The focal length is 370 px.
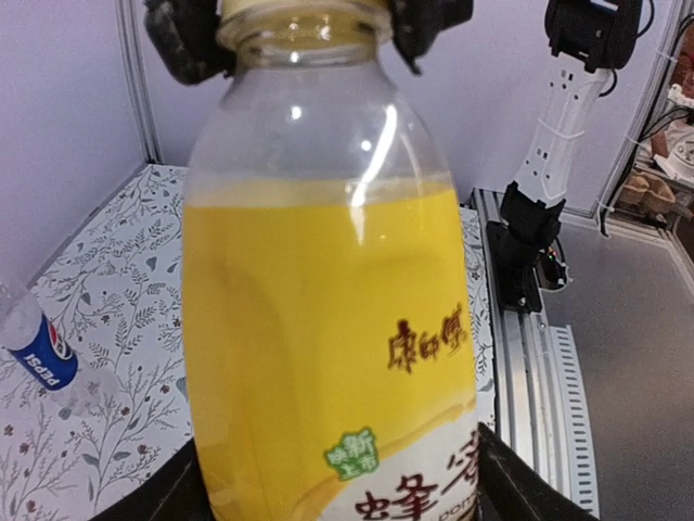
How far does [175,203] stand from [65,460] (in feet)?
1.560

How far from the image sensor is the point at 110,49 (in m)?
0.558

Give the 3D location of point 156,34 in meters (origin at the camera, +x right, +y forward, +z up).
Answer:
(-0.029, 0.045, 0.034)

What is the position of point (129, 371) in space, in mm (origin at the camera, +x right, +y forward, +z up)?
(-260, 384, -141)

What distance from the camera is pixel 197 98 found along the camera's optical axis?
683mm

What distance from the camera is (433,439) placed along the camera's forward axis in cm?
5.4

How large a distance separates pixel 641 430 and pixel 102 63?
1.082 metres

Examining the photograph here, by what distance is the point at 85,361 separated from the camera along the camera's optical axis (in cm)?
37.2

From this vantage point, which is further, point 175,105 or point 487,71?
point 175,105

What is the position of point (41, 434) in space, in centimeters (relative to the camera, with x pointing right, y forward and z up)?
(-35.8, 30.2, -21.2)

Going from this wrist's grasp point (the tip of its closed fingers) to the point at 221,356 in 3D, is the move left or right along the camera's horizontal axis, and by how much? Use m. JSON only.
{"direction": "left", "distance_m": 0.020}

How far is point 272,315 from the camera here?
0.051m

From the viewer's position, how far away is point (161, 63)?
0.636m

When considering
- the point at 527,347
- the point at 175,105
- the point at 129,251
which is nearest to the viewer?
the point at 527,347

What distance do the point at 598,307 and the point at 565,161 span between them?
10.66 inches

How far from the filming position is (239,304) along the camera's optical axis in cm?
5.2

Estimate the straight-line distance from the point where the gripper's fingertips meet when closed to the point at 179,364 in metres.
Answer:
0.374

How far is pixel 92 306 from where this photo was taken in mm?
448

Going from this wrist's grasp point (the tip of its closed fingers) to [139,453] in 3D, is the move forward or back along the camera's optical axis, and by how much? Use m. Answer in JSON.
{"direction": "forward", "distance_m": 0.221}

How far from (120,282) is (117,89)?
43.1 cm

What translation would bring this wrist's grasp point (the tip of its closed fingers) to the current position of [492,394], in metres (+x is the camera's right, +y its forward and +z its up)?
(0.177, 0.300, -0.112)

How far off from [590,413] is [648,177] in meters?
0.692

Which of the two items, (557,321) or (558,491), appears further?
(557,321)

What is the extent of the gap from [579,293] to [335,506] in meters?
0.609

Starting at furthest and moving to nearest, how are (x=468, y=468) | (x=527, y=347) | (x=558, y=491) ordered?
(x=527, y=347) → (x=558, y=491) → (x=468, y=468)

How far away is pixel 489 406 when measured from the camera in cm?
38.1

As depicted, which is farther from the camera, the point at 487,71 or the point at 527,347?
the point at 487,71
